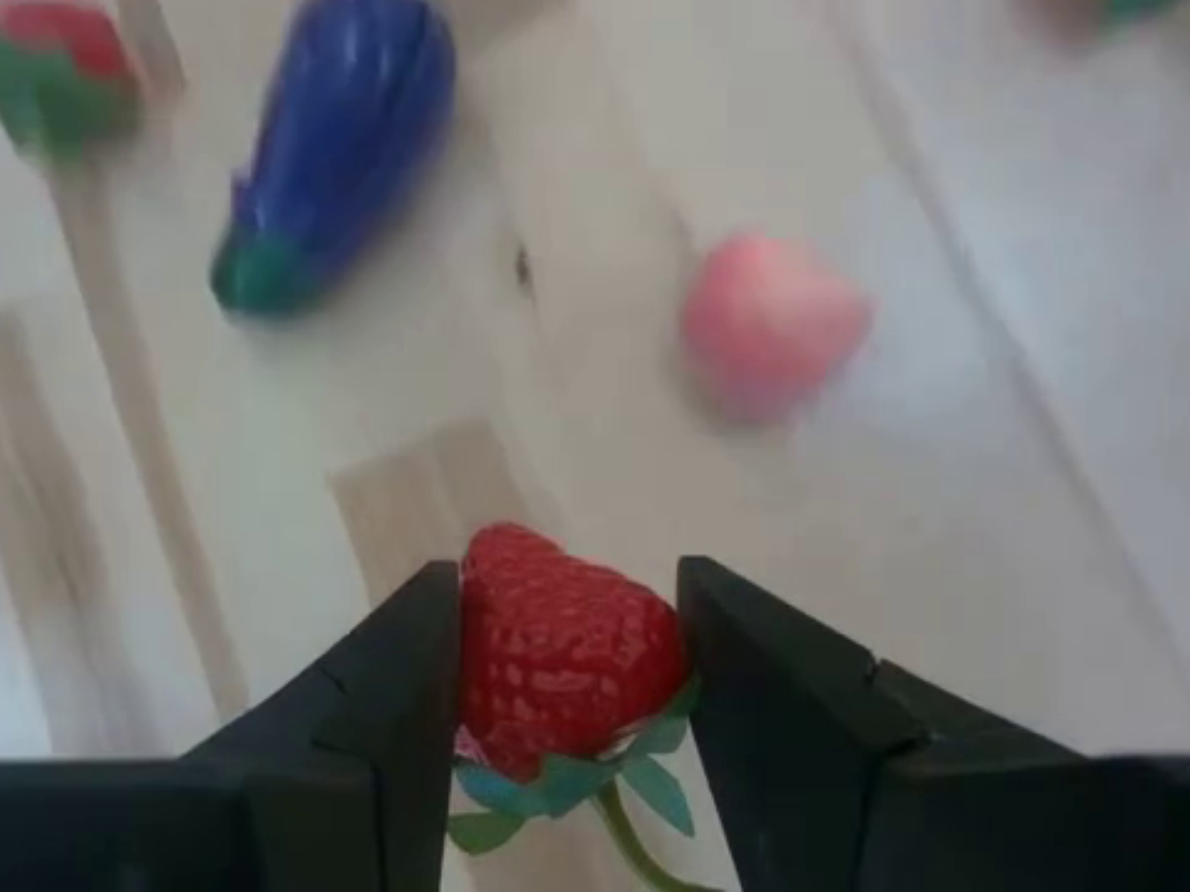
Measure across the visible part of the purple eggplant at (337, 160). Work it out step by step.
Physical size ≈ 3.1 cm
Endpoints: (261, 133), (416, 188)
Apparent size = sqrt((416 - 261)^2 + (188 - 133)^2) = 164 px
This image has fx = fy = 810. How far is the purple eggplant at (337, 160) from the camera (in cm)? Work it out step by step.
Depth = focal length * physical size / apparent size = 810 * 3.1 / 164 = 15.3 cm
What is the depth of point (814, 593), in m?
0.152
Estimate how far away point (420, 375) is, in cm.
17.4
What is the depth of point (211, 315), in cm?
18.7
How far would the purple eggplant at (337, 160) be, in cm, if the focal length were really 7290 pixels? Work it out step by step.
Depth = focal length * physical size / apparent size = 7290 * 3.1 / 164 = 137.8 cm
